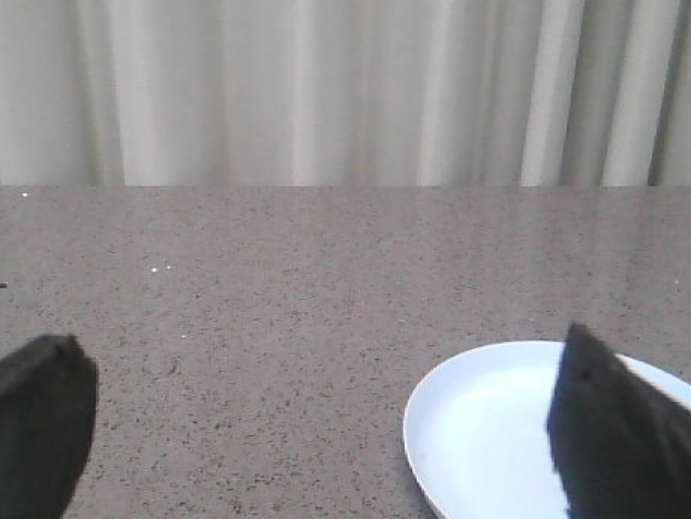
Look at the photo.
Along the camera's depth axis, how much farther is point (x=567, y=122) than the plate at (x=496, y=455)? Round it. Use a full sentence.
The depth gap between the plate at (x=496, y=455) and the farther point (x=567, y=122) is 0.33 m.
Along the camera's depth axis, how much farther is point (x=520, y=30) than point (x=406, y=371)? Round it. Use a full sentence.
The depth gap between point (x=406, y=371) and the farther point (x=520, y=30) is 0.23 m.
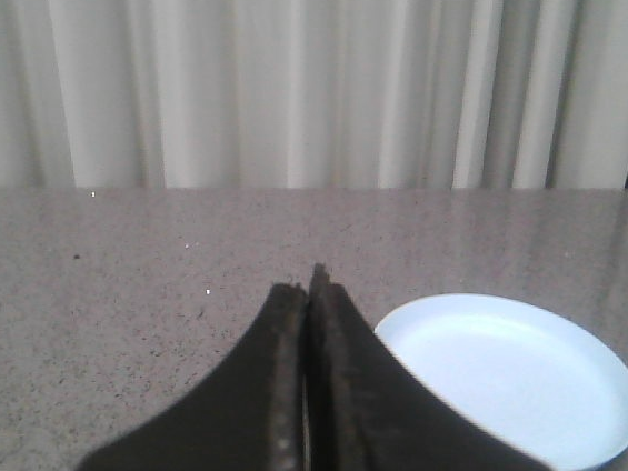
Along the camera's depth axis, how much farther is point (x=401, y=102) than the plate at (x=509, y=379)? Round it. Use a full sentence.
The depth gap between the plate at (x=509, y=379) and the farther point (x=401, y=102) is 0.30 m.
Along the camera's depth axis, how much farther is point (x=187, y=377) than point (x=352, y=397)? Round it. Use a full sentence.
The depth gap between point (x=352, y=397) and the farther point (x=187, y=377) is 0.34 m.
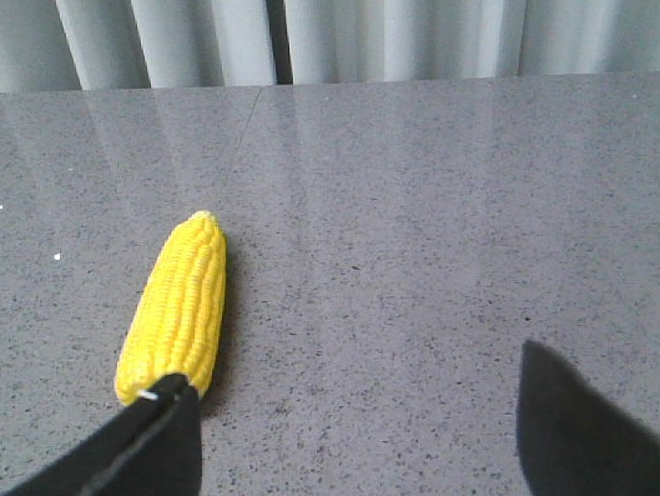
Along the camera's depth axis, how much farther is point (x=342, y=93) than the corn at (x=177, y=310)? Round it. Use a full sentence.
The depth gap between the corn at (x=177, y=310) and the farther point (x=342, y=93) is 0.36 m.
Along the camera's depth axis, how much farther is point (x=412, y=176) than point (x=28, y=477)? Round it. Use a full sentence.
The depth gap between point (x=28, y=477) and the farther point (x=412, y=176) is 0.22 m.
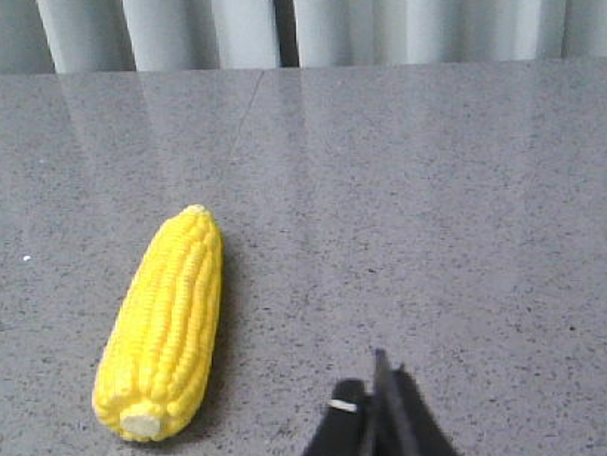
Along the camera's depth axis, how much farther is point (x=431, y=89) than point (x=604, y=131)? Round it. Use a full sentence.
The depth gap between point (x=604, y=131) and the farther point (x=431, y=89) is 0.10 m.
